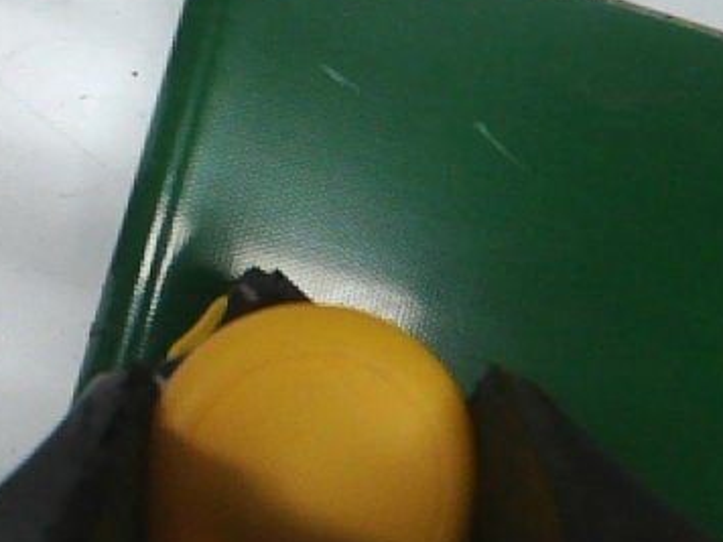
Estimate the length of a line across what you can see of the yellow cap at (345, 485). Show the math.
Physical size ≈ 3.7 cm
Endpoints: (154, 463), (470, 500)
Size in the image = √((470 - 154)² + (500 - 463)²) = 318 px
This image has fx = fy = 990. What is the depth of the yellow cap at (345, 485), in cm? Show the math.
Distance = focal length · physical size / size in the image = 990 · 3.7 / 318 = 11.5 cm
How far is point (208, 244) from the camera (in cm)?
18.8
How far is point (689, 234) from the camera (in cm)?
20.2
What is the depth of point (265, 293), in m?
0.153
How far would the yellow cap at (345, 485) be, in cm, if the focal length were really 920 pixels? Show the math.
Distance = focal length · physical size / size in the image = 920 · 3.7 / 318 = 10.7 cm
